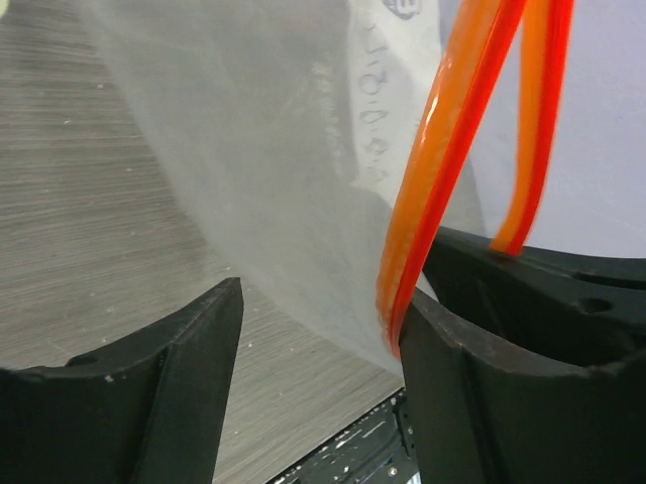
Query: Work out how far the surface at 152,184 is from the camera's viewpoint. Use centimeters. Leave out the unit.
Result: 33.7
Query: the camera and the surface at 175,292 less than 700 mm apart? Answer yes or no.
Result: yes
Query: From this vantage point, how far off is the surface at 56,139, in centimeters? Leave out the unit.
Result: 29.4
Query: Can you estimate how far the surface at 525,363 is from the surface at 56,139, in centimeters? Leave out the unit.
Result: 34.0
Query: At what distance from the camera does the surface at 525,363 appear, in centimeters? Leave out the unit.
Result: 7.4
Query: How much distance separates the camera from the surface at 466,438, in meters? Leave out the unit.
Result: 0.077
